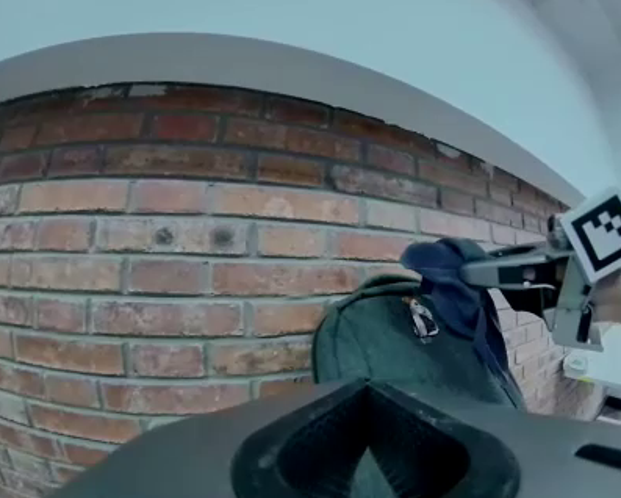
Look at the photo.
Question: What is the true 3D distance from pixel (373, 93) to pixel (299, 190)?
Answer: The distance separating pixel (373, 93) and pixel (299, 190) is roughly 19.1 cm.

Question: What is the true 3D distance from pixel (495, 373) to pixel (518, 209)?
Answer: The distance separating pixel (495, 373) and pixel (518, 209) is roughly 55.6 cm.

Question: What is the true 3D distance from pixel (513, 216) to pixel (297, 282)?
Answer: The distance separating pixel (513, 216) and pixel (297, 282) is roughly 62.5 cm.

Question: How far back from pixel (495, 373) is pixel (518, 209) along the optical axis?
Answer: The additional distance from the camera to pixel (518, 209), beyond pixel (495, 373), is 30.0 cm.

